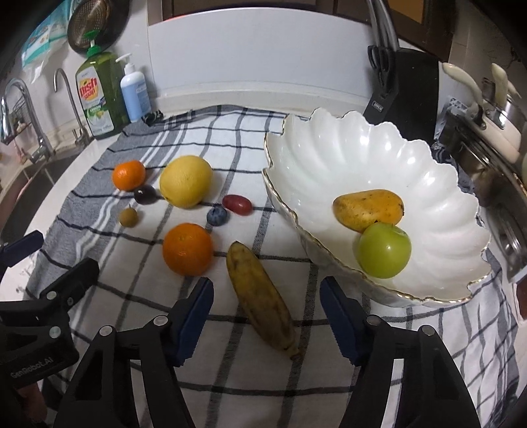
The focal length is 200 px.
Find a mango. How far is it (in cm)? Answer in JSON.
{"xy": [368, 208], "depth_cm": 17.2}
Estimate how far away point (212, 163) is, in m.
0.268
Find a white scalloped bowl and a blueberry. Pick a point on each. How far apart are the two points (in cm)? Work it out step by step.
White scalloped bowl: pixel (333, 155), depth ≈ 26.6 cm
Blueberry: pixel (216, 215), depth ≈ 19.7 cm
Gap across the image ≈ 16.9 cm
Depth gap = 26.6 - 19.7 = 6.9 cm
Distance = √(gap across the image² + depth gap²) = √(16.9² + 6.9²) = 18.3 cm
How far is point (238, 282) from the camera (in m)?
0.146
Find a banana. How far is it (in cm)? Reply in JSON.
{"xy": [260, 296], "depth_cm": 13.8}
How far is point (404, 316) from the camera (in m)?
0.148
